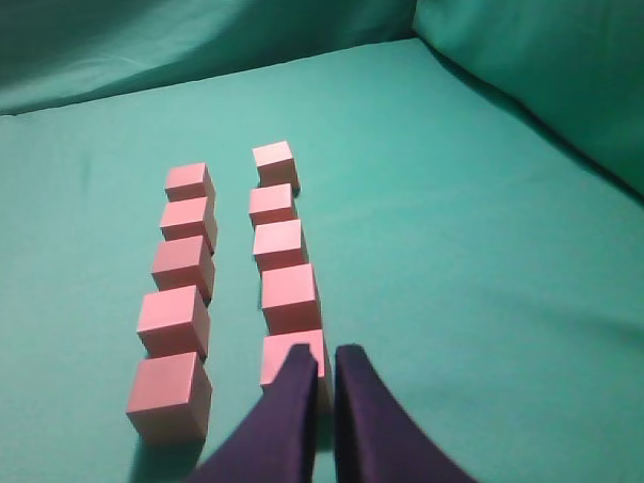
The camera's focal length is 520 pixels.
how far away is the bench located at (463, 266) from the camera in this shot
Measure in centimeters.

about 31.6 centimetres

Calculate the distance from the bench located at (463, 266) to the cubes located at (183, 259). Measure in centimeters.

about 17.1 centimetres

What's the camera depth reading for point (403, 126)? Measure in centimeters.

about 46.7 centimetres

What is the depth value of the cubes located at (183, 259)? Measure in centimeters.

about 32.4 centimetres

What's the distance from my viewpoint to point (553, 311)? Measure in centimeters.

about 28.0 centimetres

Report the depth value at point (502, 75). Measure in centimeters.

about 45.8 centimetres

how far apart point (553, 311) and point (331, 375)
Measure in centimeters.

about 12.4 centimetres

